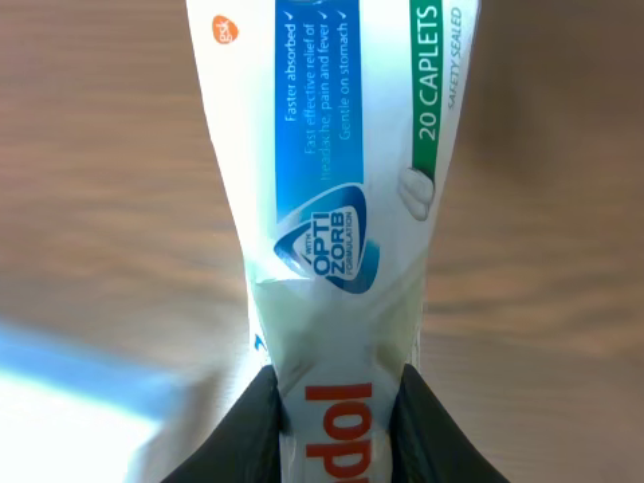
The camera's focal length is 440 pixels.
For the point at <616, 236> versus the point at <436, 152>, closer to the camera is the point at <436, 152>.
Along the camera's viewing axis, the point at <62, 138> is 0.307 m out.
The point at <75, 118> is at a depth of 0.303 m.
